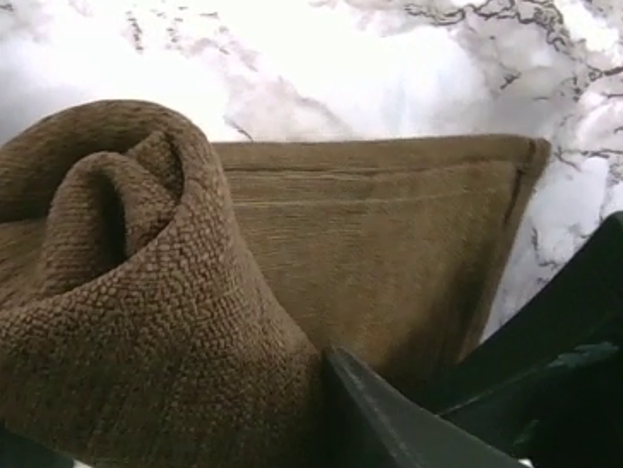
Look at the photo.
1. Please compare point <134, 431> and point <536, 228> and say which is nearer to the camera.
That's point <134, 431>.
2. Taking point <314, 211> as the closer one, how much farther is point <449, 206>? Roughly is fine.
That's about 3 cm.
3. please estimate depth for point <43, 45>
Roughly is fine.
Its depth is about 12 cm.
